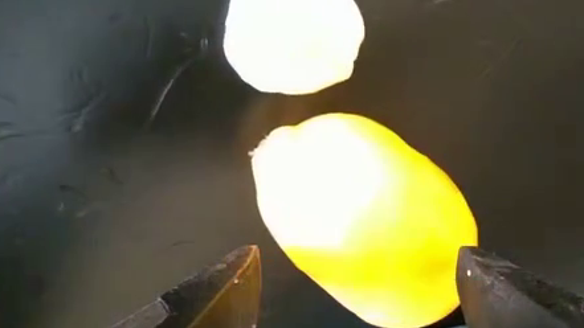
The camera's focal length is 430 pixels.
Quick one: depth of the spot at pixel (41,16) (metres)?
0.11 meters from the camera.
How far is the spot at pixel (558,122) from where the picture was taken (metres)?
It's roughly 0.15 meters from the lens.
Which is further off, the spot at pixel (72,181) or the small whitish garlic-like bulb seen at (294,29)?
The spot at pixel (72,181) is the farther one.
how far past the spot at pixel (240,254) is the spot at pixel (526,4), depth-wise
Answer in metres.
Roughly 0.04 meters.
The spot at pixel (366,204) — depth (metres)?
Its depth is about 0.11 meters.
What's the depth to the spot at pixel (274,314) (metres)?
Depth: 0.16 meters.
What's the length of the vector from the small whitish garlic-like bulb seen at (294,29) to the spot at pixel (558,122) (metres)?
They're about 0.11 meters apart.
